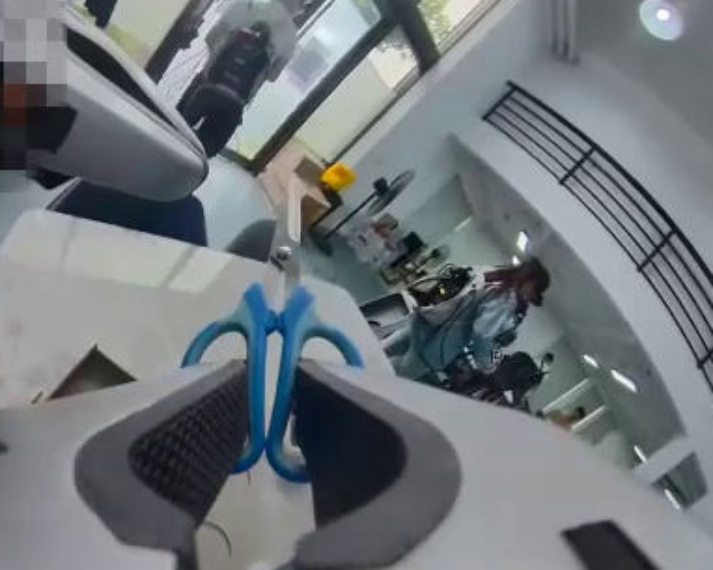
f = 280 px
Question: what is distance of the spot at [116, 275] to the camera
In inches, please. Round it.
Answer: About 15 in.

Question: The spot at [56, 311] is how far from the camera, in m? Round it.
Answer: About 0.27 m.

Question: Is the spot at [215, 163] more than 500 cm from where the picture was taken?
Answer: No.

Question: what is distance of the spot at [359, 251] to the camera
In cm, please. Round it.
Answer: About 430 cm.

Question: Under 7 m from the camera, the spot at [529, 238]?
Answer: Yes.

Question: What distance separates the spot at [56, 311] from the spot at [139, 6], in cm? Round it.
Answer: About 251 cm.

